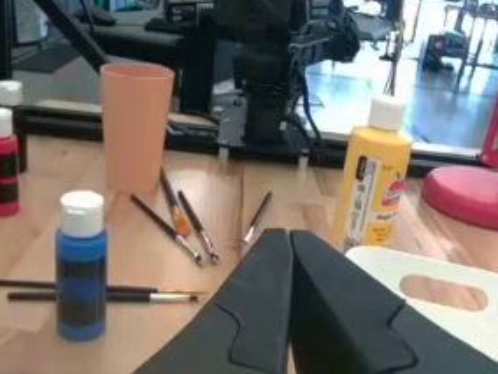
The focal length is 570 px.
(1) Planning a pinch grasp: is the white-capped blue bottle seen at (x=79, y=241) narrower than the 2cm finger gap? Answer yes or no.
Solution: No
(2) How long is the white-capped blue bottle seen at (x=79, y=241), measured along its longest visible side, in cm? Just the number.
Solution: 10.2
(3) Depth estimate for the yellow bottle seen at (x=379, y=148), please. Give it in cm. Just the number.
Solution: 42.9
